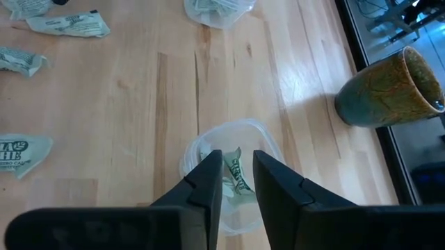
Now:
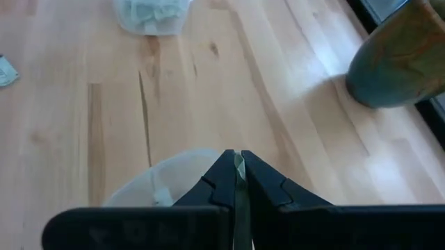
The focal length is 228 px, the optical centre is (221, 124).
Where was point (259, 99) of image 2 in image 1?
[275, 97]
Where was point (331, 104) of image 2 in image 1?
[322, 114]
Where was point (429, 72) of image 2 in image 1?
[393, 107]
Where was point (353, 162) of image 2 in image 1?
[329, 159]
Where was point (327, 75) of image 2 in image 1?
[323, 91]
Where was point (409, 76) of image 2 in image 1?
[381, 107]
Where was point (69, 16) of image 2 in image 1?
out of view
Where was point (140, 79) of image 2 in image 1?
[195, 59]
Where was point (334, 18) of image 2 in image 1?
[335, 48]
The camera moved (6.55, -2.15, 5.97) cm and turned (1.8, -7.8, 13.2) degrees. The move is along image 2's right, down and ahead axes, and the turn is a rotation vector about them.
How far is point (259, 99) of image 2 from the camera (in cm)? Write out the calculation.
In image 1: (275, 97)
Lens distortion: small
With the camera's turn undone = (275, 97) rotated by (-1.8, 7.8, -13.2) degrees = (301, 88)
Parallax in x = 301 − 259 = 42 px
Pixels from centre = 301 − 221 = 80 px
Depth = (focal length × move right − pixels from centre × move ahead) / parallax = (228 × 6.55 − 80 × 5.97) / 42 = (1493.4 − 477.6) / 42 = 1015.8 / 42 = 24.2 cm
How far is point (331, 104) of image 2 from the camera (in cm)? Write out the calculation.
In image 1: (322, 114)
Lens distortion: small
With the camera's turn undone = (322, 114) rotated by (-1.8, 7.8, -13.2) degrees = (357, 93)
Parallax in x = 357 − 331 = 26 px
Pixels from centre = 357 − 221 = 136 px
Depth = (focal length × move right − pixels from centre × move ahead) / parallax = (228 × 6.55 − 136 × 5.97) / 26 = (1493.4 − 811.92) / 26 = 681.48 / 26 = 26.2 cm
